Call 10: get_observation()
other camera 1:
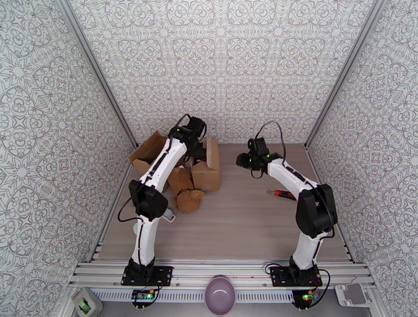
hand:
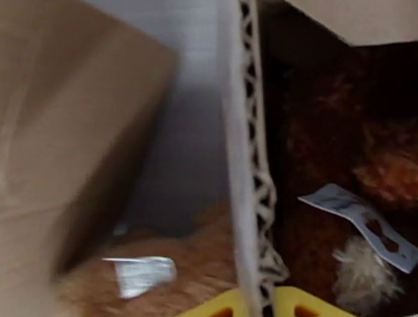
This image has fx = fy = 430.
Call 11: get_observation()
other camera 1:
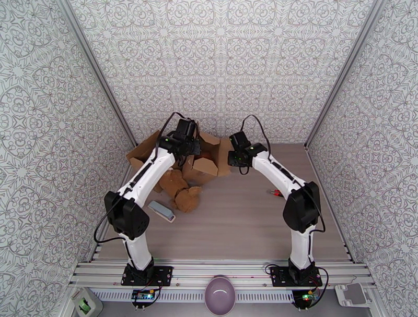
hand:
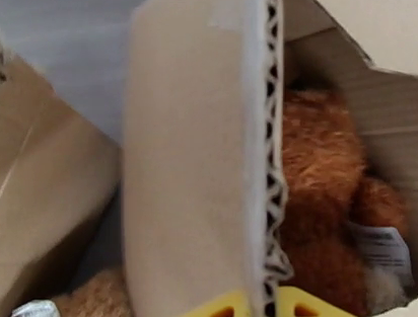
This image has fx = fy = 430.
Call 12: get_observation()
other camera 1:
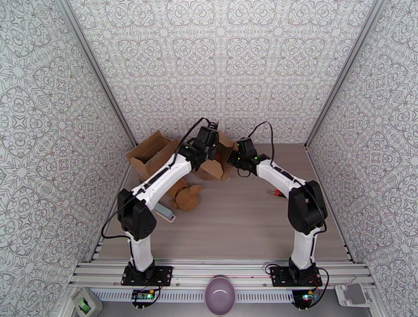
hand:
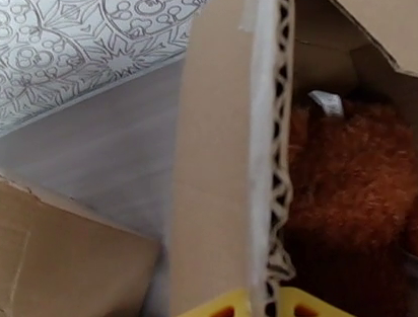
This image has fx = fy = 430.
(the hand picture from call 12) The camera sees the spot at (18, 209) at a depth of 241mm.
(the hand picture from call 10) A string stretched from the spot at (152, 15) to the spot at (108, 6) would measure 42mm.
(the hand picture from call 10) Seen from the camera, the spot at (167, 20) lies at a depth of 311mm.
